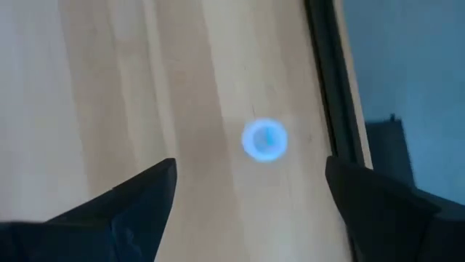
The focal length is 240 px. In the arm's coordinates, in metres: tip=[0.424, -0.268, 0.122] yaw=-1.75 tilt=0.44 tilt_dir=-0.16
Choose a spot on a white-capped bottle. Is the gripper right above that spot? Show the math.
White-capped bottle: pixel (265, 140)
Where the gripper would land: (243, 159)
Offset right in the picture ≈ 0.013 m
Offset up in the picture ≈ 0.016 m
Picture right, in the arm's axes = (cos(yaw), sin(yaw)) = (cos(-1.75), sin(-1.75)) = (-0.178, -0.984)
Picture up, in the arm's axes = (-sin(yaw), cos(yaw)) = (0.984, -0.178)
Move = offset right · picture right + offset up · picture up = 0.013 · (-0.178, -0.984) + 0.016 · (0.984, -0.178) = (0.013, -0.016) m
Goal = tip + move = (0.424, -0.268) + (0.013, -0.016) = (0.437, -0.284) m
Length of the move = √(0.013² + (-0.016)²) = 0.021 m
Lined up (within 0.02 m)? 0.021 ≥ 0.02, so no
